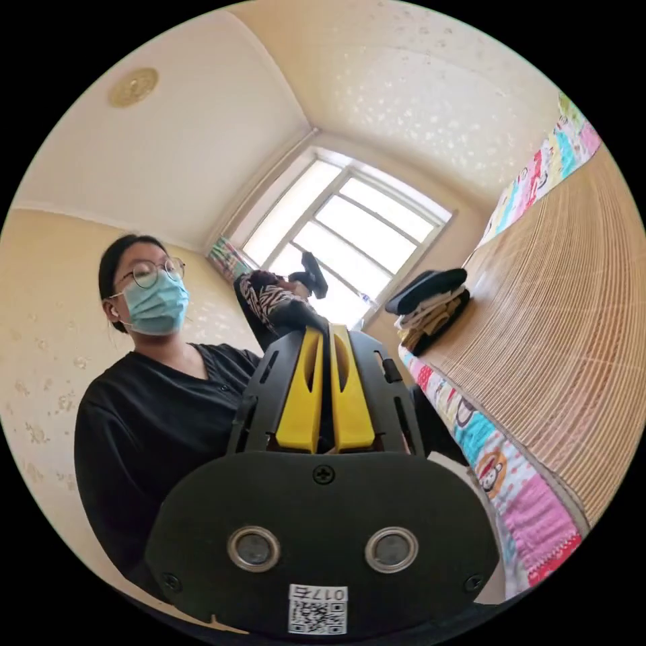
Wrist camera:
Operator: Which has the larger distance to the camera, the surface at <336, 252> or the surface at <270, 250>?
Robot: The surface at <270, 250>
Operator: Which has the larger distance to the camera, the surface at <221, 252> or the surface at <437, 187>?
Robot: The surface at <221, 252>
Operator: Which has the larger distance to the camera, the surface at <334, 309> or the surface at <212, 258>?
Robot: The surface at <212, 258>
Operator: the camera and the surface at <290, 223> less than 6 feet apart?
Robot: No
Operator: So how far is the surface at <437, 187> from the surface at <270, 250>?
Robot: ~8.9 feet
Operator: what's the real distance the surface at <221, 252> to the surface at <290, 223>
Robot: ~4.4 feet
